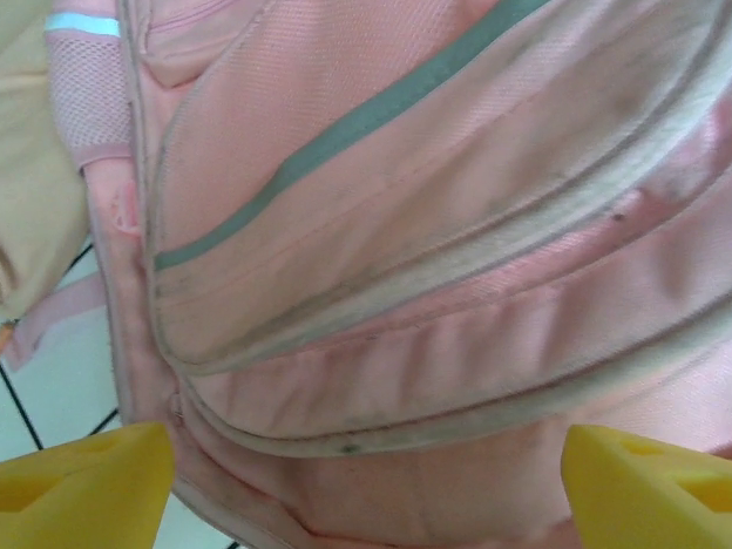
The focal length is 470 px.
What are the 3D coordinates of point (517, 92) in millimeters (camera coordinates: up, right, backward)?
(55, 46, -141)

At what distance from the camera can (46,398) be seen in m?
0.274

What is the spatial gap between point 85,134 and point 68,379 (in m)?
0.144

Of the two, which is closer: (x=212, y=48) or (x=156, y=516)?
(x=156, y=516)

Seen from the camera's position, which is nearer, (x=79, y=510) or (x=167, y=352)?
(x=79, y=510)

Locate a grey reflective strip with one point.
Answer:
(339,124)

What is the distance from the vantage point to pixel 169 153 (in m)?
0.224

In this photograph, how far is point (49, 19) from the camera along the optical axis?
27.6cm

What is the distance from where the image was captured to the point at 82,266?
282 millimetres

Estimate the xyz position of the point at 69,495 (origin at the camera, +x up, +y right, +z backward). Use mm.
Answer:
(-31, -41, -63)

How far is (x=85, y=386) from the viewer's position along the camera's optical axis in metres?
0.270

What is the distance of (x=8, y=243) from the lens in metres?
0.250

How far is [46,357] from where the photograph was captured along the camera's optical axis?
0.282 metres

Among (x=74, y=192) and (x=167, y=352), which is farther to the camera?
(x=74, y=192)

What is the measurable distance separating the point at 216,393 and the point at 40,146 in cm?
19.0

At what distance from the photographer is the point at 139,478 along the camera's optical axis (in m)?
0.078

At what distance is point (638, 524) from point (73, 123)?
0.303 meters

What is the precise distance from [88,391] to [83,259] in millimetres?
80
